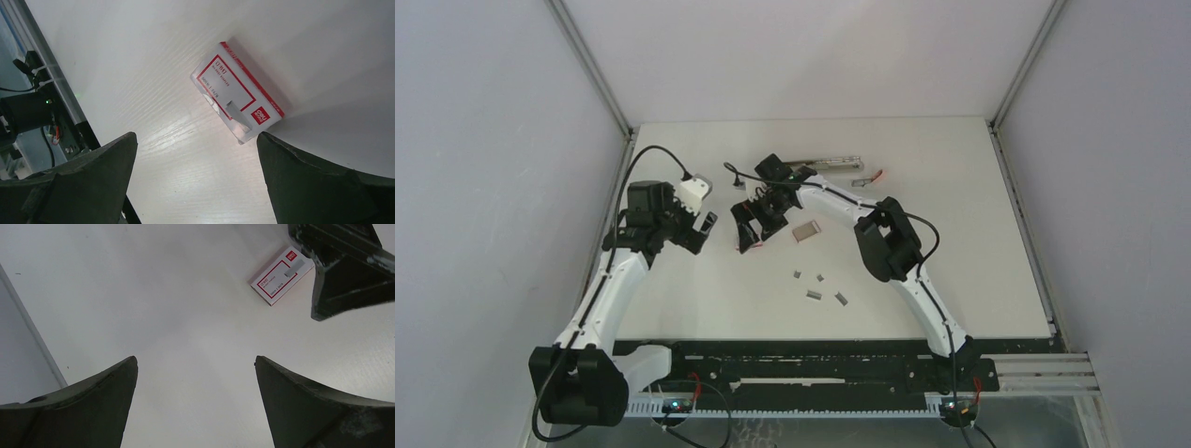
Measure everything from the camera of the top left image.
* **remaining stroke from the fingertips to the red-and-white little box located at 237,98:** 19 mm.
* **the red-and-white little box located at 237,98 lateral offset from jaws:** 30 mm to the right.
